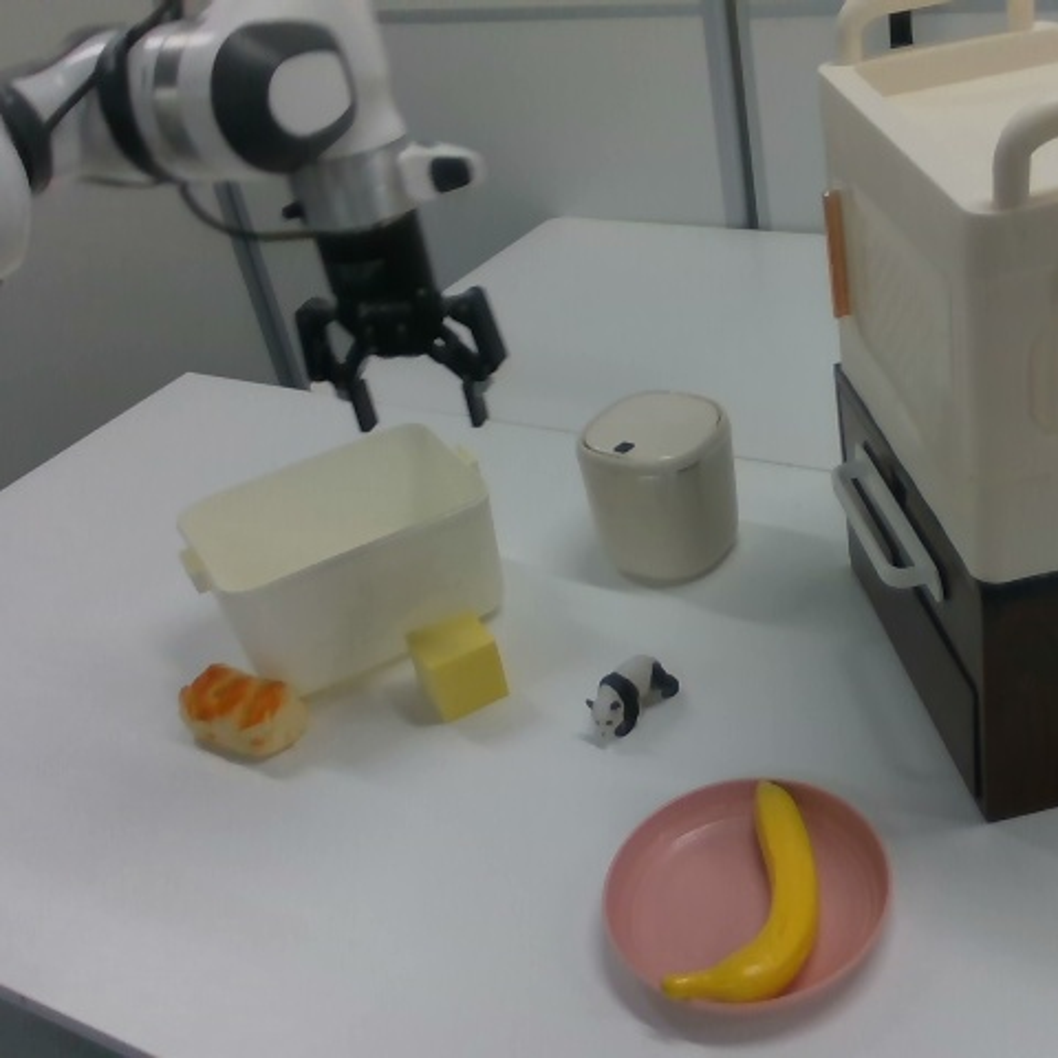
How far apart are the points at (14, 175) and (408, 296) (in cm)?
34.0
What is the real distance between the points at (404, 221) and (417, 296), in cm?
5.3
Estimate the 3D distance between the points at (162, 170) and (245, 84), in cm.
9.5
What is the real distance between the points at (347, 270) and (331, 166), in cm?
7.5
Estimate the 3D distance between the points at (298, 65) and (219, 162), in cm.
7.5
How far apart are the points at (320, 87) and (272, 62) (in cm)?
3.8
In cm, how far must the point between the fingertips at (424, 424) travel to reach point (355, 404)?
5.3
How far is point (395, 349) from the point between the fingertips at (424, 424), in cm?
6.8
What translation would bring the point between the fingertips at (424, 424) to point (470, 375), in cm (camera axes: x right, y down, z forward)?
4.3, -3.2, -4.5
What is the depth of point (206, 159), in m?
0.808
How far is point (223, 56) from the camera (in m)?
0.776
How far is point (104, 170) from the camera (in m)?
0.839
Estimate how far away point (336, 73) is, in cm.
83.1
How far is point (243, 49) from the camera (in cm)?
77.9
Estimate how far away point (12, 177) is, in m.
0.640
